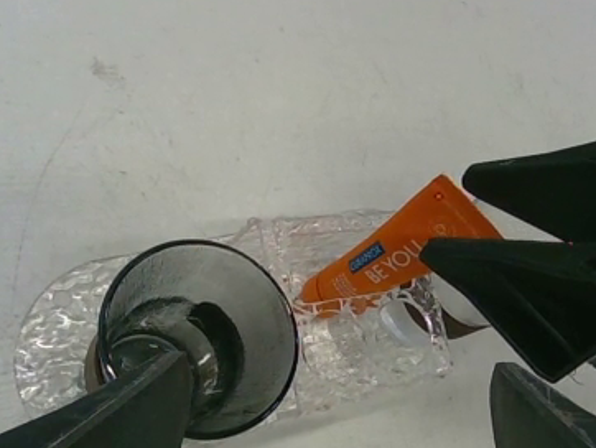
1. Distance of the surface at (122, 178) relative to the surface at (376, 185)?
18.3 cm
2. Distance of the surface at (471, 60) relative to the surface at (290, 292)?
30.8 cm
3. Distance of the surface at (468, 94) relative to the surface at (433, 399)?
27.5 cm
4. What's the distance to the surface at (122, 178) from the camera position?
39.4 cm
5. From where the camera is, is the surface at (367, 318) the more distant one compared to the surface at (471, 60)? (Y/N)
N
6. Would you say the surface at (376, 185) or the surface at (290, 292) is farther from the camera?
the surface at (376, 185)
